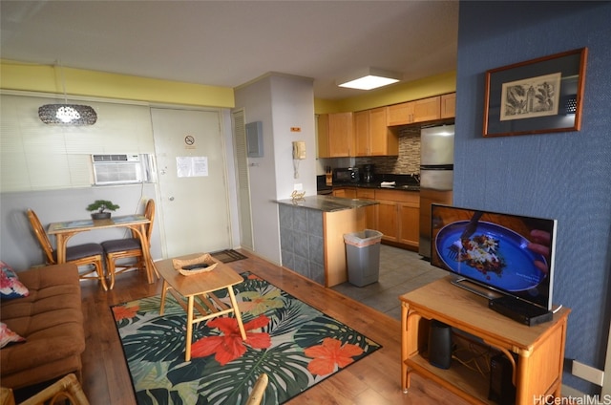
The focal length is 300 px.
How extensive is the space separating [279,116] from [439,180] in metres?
2.18

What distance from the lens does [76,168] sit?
359 centimetres

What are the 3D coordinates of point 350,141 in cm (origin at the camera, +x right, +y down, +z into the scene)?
(79, -106, 527)

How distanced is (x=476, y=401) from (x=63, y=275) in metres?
3.18

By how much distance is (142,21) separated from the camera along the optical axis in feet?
7.52

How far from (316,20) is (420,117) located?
2.47 meters

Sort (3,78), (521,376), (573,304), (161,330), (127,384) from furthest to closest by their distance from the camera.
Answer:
(3,78)
(161,330)
(127,384)
(573,304)
(521,376)

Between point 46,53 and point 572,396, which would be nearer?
point 572,396

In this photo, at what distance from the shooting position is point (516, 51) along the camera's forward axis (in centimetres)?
175

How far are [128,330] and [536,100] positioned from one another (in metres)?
3.37

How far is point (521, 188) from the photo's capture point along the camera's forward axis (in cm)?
179

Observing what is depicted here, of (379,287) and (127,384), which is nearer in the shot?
(127,384)

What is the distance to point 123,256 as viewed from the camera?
359 cm

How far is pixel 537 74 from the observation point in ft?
5.45

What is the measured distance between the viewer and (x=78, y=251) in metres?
3.32

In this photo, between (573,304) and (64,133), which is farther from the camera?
(64,133)

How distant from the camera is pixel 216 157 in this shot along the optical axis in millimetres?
4633

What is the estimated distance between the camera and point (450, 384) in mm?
1612

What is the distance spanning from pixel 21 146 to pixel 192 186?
74.3 inches

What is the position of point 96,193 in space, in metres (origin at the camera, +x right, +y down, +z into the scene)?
(-2.59, -0.11, 3.75)

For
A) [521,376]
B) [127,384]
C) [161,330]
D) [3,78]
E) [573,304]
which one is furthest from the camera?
[3,78]

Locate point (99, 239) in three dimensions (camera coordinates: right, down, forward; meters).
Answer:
(-2.61, 0.47, 3.83)

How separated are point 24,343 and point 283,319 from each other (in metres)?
1.71
